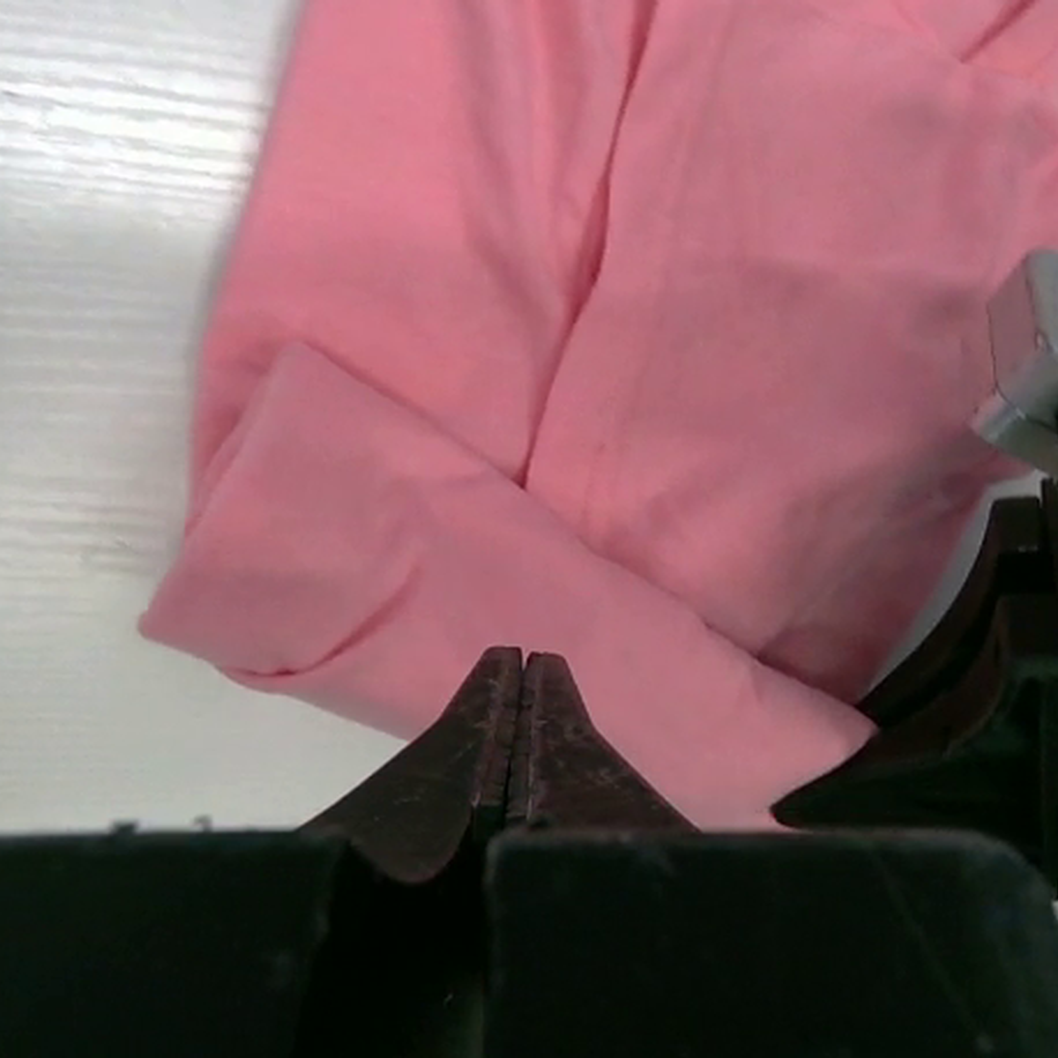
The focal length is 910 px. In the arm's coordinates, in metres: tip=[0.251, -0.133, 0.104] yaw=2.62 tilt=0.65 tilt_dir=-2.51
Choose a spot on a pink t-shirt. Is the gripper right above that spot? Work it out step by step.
Pink t-shirt: pixel (597, 359)
Going straight down, the gripper lands at: (448, 549)
Error right in the image ~ 0.044 m
Error up in the image ~ 0.042 m
Image right, in the arm's axes = (cos(yaw), sin(yaw)) = (cos(2.62), sin(2.62)) = (-0.867, 0.498)
Image up, in the arm's axes = (-sin(yaw), cos(yaw)) = (-0.498, -0.867)
Move = error right * image right + error up * image up = 0.044 * (-0.867, 0.498) + 0.042 * (-0.498, -0.867) = (-0.059, -0.015) m
New position = tip + move = (0.251, -0.133) + (-0.059, -0.015) = (0.192, -0.148) m
Distance to move = sqrt((-0.059)**2 + (-0.015)**2) = 0.061 m
Lined up (within 0.02 m)? 0.061 >= 0.02, so no
